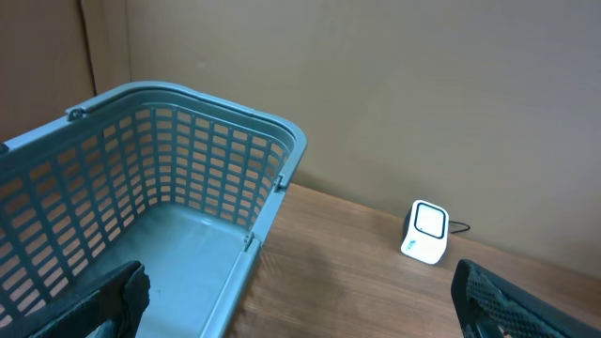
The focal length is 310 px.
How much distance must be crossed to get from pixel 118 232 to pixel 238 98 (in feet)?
1.306

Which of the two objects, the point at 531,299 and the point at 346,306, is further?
the point at 346,306

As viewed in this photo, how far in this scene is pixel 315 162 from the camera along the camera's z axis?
0.804 metres

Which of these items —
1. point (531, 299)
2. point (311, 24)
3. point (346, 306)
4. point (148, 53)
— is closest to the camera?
point (531, 299)

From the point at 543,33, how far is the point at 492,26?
0.285 ft

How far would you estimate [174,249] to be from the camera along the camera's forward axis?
1.805 feet

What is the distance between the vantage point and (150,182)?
0.587 meters

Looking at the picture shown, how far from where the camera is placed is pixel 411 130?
2.302ft

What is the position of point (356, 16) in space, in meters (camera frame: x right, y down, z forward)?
(0.109, -0.302, 0.597)

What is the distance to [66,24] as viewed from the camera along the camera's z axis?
60.9 centimetres

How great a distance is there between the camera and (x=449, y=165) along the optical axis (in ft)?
2.388

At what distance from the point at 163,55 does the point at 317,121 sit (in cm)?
40.5

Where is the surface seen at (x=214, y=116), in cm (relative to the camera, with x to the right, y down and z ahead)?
(-14.5, -8.9, 51.2)

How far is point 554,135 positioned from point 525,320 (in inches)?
29.88

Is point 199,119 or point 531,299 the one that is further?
point 199,119

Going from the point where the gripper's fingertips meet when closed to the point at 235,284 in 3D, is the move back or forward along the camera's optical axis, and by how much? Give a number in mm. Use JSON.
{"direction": "forward", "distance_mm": 151}

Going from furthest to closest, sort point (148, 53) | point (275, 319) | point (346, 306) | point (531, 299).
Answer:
point (148, 53)
point (346, 306)
point (275, 319)
point (531, 299)

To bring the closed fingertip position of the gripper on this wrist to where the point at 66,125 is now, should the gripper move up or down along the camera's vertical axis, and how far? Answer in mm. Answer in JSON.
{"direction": "up", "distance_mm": 89}

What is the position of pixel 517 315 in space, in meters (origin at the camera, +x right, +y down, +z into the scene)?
(0.048, 0.032, 0.067)

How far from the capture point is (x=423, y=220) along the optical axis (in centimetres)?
71.0

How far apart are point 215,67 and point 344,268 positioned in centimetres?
54.4

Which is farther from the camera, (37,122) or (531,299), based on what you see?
(37,122)

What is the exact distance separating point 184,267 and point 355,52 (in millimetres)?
532

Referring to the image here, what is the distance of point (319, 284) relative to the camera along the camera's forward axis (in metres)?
0.594

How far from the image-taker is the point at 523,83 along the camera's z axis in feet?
1.953

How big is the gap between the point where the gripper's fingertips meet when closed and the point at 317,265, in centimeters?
56.1

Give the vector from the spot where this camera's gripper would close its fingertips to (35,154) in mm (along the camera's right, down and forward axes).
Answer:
(-300, -51, 246)
